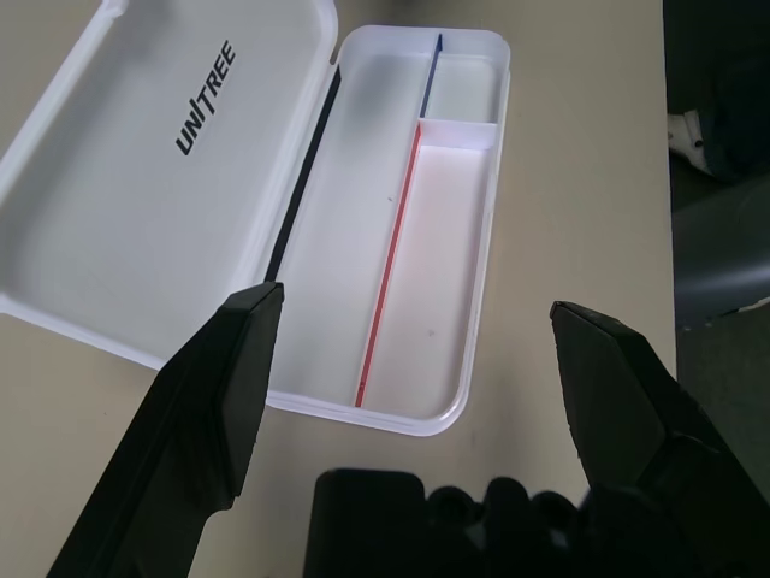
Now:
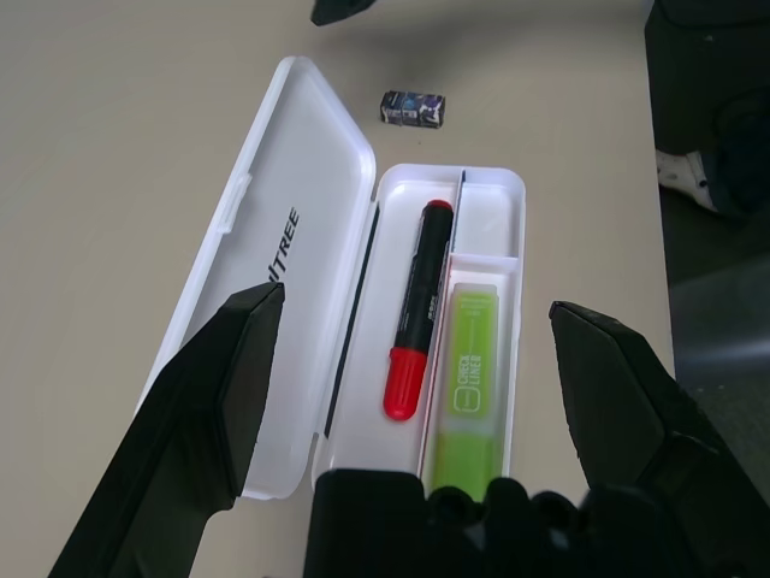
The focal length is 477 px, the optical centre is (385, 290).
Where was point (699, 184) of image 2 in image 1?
[695, 144]
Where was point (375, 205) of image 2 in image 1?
[335, 69]
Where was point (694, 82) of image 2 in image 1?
[695, 40]
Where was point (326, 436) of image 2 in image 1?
hidden
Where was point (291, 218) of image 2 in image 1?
[225, 53]
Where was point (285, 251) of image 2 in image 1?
[215, 89]
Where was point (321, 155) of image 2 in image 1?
out of view
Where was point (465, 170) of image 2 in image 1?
[441, 33]
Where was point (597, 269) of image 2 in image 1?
[590, 142]
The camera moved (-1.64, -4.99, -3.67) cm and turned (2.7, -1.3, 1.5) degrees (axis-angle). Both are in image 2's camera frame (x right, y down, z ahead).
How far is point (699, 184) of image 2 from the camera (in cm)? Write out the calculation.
Same point in image 1: (695, 144)
Lens distortion: small
With the camera's turn undone = (695, 144) rotated by (-2.7, 1.3, -1.5) degrees = (703, 158)
Disparity in y = 158 - 184 = -26 px
Pixels from centre = 158 - 290 = -132 px
Depth = (focal length * move down - pixels from centre * move ahead) / disparity = (477 * (-4.99) - (-132) * (-3.67)) / (-26) = (-2380.23 - 484.44) / (-26) = -2864.67 / (-26) = 110.2 cm
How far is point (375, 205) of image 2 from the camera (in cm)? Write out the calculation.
Same point in image 1: (335, 69)
Lens distortion: small
With the camera's turn undone = (335, 69) rotated by (-2.7, 1.3, -1.5) degrees = (341, 97)
Disparity in y = 97 - 205 = -108 px
Pixels from centre = 97 - 290 = -193 px
Depth = (focal length * move down - pixels from centre * move ahead) / disparity = (477 * (-4.99) - (-193) * (-3.67)) / (-108) = (-2380.23 - 708.31) / (-108) = -3088.54 / (-108) = 28.6 cm
